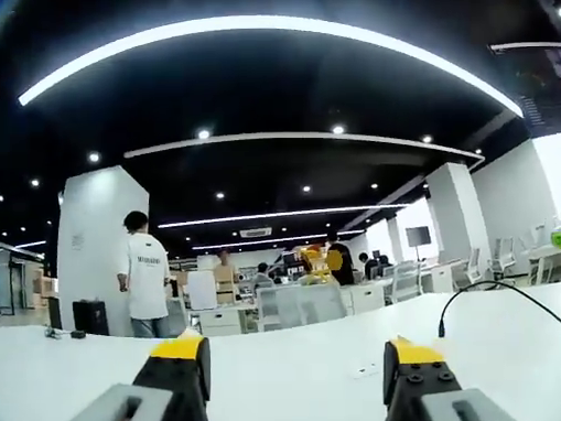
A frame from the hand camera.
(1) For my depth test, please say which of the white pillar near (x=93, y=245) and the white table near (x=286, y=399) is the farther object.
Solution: The white pillar
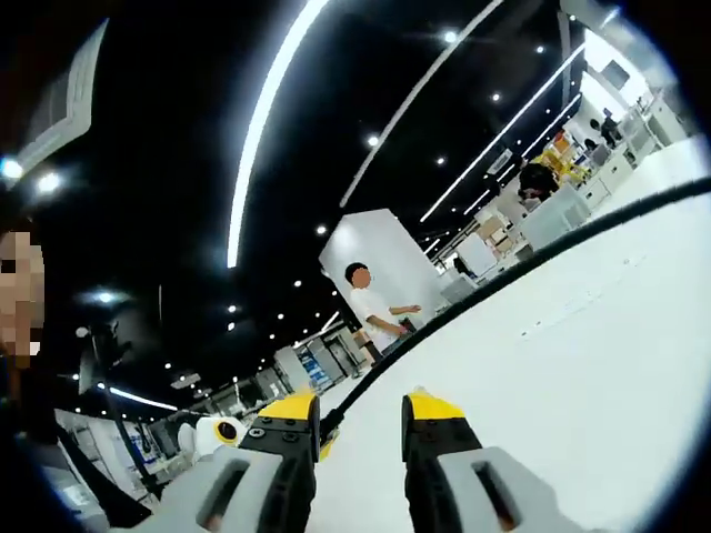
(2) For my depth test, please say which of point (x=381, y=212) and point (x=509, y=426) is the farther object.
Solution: Point (x=381, y=212)
